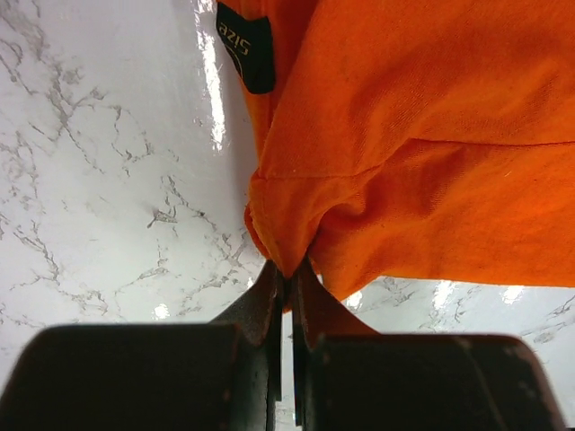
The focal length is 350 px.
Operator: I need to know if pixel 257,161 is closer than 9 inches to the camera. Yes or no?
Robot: Yes
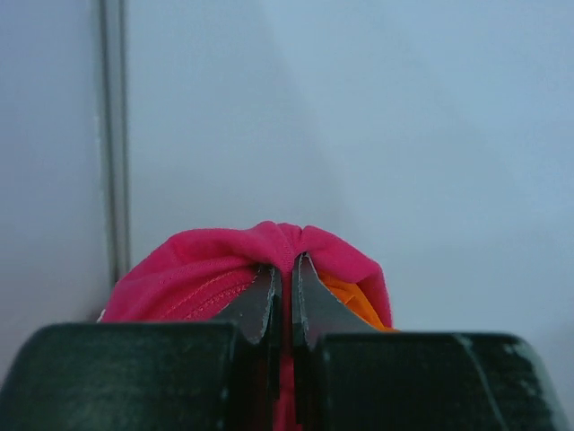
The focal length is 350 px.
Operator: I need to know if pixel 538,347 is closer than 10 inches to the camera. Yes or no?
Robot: No
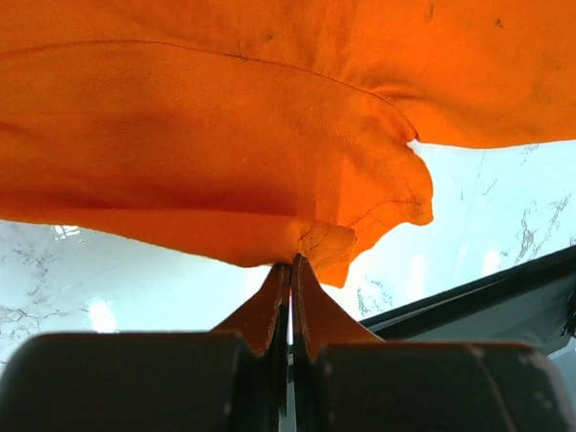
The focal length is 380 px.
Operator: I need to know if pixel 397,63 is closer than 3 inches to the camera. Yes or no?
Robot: No
